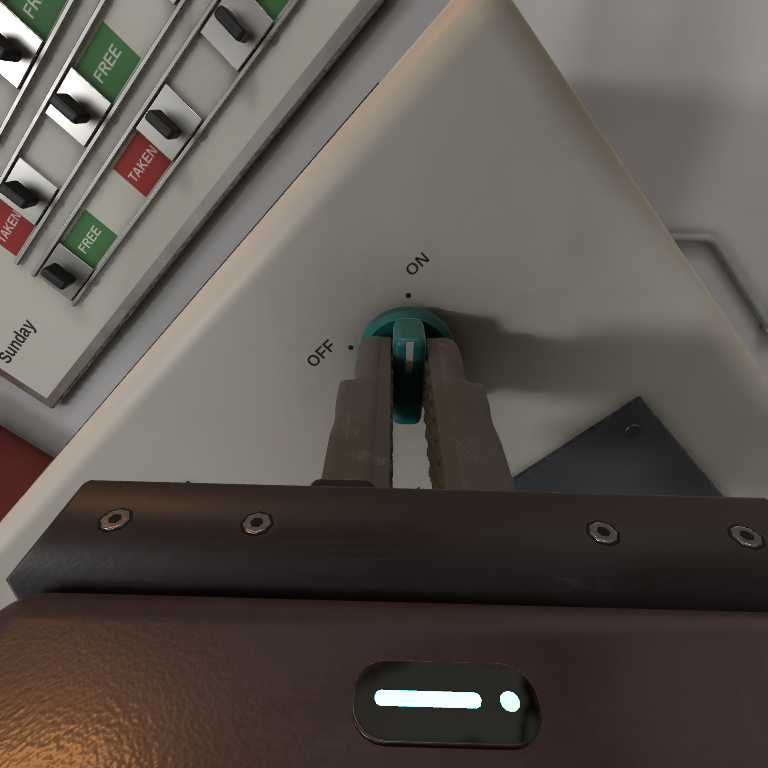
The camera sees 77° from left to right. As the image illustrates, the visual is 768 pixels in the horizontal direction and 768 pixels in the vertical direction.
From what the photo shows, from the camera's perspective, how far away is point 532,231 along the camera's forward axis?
15.3 cm

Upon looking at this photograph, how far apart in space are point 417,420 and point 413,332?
0.098ft

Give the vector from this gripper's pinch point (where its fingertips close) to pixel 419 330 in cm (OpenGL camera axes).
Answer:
(0.3, 1.0, 1.5)

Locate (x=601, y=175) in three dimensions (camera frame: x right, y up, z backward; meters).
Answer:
(0.065, 0.063, -0.145)

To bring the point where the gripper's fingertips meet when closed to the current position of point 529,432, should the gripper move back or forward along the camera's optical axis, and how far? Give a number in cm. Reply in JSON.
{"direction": "forward", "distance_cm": 2.9}

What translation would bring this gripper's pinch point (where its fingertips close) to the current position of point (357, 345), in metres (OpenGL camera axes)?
(-0.017, 0.007, -0.011)

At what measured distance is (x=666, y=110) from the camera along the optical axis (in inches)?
16.27

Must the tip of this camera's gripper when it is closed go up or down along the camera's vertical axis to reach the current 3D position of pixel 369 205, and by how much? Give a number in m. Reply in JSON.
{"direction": "up", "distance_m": 0.048}

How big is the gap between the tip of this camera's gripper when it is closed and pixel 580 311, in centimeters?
6.2

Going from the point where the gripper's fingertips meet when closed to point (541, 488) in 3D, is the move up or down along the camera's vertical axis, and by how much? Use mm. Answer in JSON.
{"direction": "down", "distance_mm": 51}

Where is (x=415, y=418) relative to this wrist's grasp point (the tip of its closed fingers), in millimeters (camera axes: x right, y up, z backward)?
(2, -18, 6)

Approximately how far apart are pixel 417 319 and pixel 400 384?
23mm

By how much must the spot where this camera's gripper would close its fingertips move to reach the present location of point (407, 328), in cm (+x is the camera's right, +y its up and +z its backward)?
(-0.1, 1.0, 1.4)

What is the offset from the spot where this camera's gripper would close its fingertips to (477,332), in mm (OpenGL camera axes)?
(25, 11, -7)

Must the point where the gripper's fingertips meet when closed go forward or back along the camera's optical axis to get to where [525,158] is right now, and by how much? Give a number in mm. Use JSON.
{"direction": "back", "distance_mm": 21}

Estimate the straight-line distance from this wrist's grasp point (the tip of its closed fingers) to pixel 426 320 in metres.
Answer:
0.02

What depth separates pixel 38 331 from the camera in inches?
20.21

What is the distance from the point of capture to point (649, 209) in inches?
6.06

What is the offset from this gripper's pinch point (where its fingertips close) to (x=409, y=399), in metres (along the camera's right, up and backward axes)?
(0.000, -0.012, 0.010)
